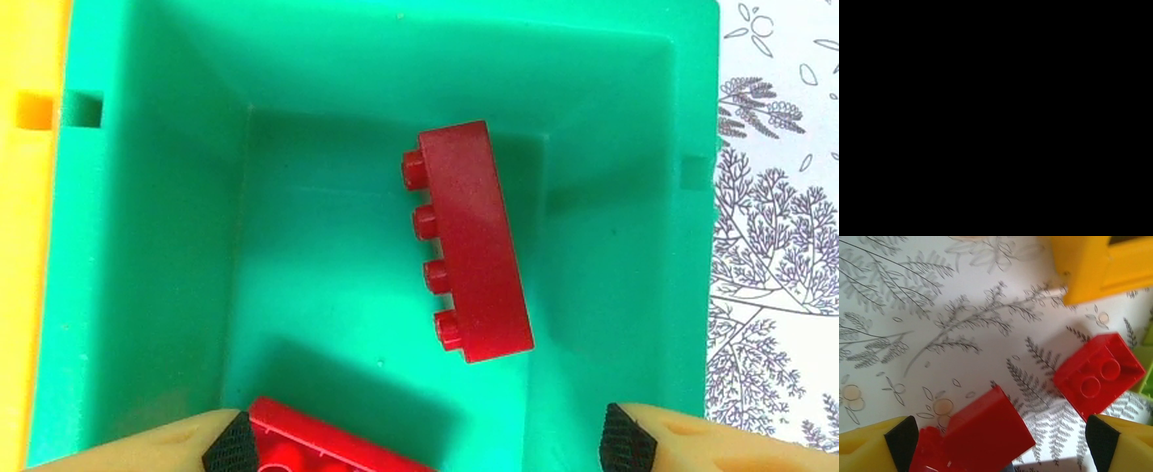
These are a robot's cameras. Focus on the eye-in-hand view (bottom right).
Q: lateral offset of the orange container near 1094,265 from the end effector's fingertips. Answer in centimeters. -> 4.1 cm right
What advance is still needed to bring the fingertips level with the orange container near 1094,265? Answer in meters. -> 0.023 m
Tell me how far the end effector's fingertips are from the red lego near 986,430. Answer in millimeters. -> 9 mm
